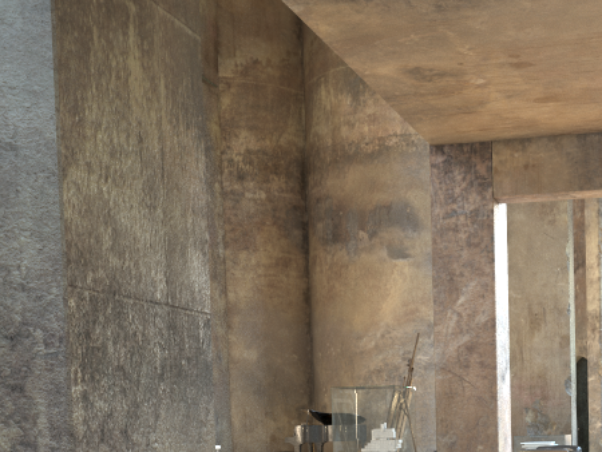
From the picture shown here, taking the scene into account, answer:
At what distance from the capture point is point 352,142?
2648 cm

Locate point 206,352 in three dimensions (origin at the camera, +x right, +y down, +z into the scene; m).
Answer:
(-0.39, 0.51, 4.91)

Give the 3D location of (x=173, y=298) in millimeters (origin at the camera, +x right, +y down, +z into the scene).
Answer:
(-490, 282, 4669)

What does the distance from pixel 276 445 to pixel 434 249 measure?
16.1 m

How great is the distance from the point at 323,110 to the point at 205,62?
2677 millimetres

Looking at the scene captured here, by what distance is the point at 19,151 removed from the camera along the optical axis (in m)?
4.07

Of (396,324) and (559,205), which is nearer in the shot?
(559,205)

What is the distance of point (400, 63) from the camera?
30.1ft

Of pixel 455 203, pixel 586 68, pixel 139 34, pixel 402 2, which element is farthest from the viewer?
pixel 455 203

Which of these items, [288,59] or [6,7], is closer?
[6,7]

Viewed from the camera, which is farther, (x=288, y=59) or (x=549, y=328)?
(x=288, y=59)

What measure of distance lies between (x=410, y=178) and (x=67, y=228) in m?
22.0

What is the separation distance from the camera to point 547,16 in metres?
8.17

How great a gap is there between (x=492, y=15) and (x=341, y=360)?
18.4 m

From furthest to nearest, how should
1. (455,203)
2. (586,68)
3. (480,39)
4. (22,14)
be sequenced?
(455,203) → (586,68) → (480,39) → (22,14)

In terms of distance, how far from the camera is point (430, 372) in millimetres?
25062

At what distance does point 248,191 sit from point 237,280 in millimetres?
1989

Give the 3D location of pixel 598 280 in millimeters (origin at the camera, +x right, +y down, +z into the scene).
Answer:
(4256, 711, 16847)

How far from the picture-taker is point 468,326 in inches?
443

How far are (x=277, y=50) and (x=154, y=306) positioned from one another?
2431cm

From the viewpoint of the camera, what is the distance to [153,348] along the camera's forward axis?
4467 millimetres

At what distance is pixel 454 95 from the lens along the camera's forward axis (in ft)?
32.8

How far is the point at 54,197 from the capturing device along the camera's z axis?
158 inches
